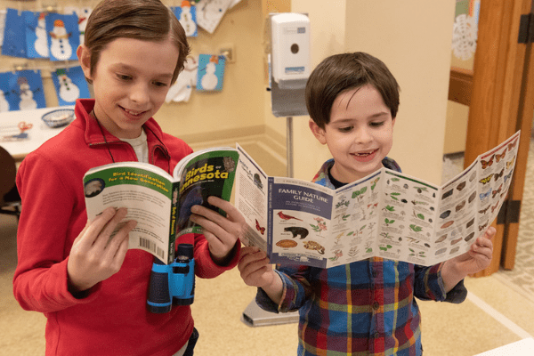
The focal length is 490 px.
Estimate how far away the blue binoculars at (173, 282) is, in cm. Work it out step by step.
Opposite edges: (179, 243), (179, 305)
Actual size ≈ 11.8 cm
Size in the image = 305 − 243 = 62 px
Depth = focal length × actual size ÷ size in the image = 490 × 11.8 ÷ 62 = 93.3 cm
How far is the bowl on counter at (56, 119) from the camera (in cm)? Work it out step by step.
Opposite edges: (42, 119), (74, 114)
Actual size ≈ 18.0 cm
Size in the image = √((74 − 42)² + (119 − 114)²) = 32 px
Depth = focal length × actual size ÷ size in the image = 490 × 18.0 ÷ 32 = 275.6 cm
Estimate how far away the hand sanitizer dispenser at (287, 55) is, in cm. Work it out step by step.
Opposite edges: (290, 12), (291, 88)
Actual size ≈ 33.0 cm
Size in the image = √((291 − 290)² + (88 − 12)²) = 76 px
Depth = focal length × actual size ÷ size in the image = 490 × 33.0 ÷ 76 = 212.8 cm
